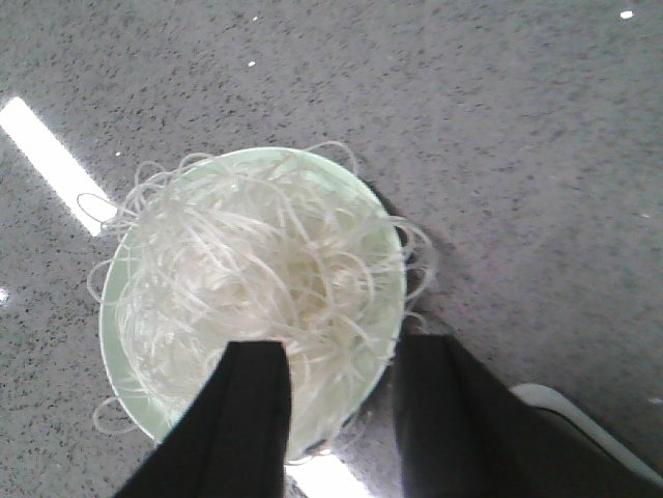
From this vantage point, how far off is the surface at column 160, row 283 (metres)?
Estimated at 0.298 metres.

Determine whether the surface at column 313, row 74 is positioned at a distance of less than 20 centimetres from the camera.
No

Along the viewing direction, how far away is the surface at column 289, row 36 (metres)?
0.369 metres, roughly.

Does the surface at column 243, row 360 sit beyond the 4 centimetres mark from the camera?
Yes

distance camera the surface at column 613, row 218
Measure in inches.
11.0 inches or so.

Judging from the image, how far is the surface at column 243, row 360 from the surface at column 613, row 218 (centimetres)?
Around 25.1 centimetres.

